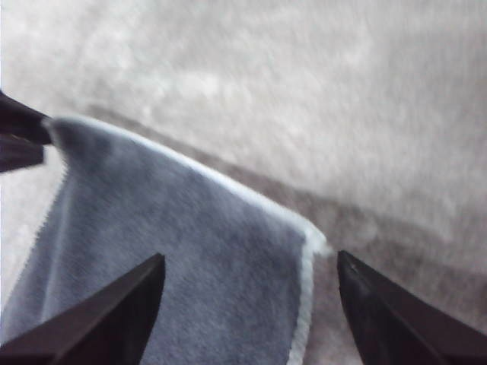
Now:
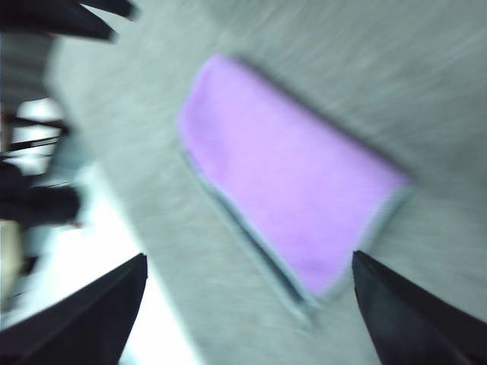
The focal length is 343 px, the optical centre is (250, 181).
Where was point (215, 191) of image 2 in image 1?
out of view
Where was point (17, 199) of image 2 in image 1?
out of view
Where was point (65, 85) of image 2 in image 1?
out of view
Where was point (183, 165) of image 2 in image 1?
out of view
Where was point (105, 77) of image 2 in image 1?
out of view
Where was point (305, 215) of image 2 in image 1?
out of view
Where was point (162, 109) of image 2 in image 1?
out of view
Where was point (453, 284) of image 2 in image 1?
out of view
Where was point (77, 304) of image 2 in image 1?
on the gripper
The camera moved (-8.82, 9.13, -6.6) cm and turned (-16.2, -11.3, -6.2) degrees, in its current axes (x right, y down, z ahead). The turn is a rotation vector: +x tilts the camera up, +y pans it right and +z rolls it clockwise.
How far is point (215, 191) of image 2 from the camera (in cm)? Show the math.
In image 1: out of view, so can't triangulate
Depth by eye ~ 33.6 cm
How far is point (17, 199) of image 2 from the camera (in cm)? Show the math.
In image 1: out of view, so can't triangulate
Depth by eye ~ 48.3 cm
